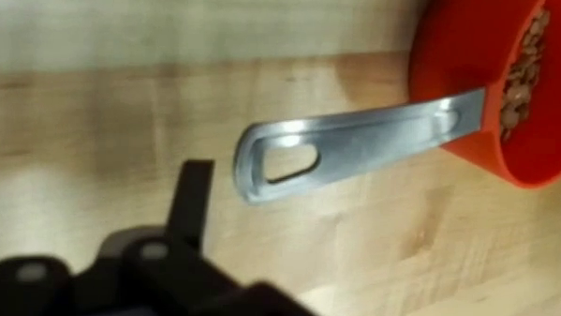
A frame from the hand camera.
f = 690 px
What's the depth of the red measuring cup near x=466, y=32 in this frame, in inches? About 7.6 in
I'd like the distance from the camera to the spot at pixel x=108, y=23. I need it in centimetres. About 14.8 cm
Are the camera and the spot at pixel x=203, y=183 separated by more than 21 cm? No
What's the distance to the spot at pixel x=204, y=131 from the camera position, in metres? About 0.175 m
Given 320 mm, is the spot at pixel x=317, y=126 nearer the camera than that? Yes
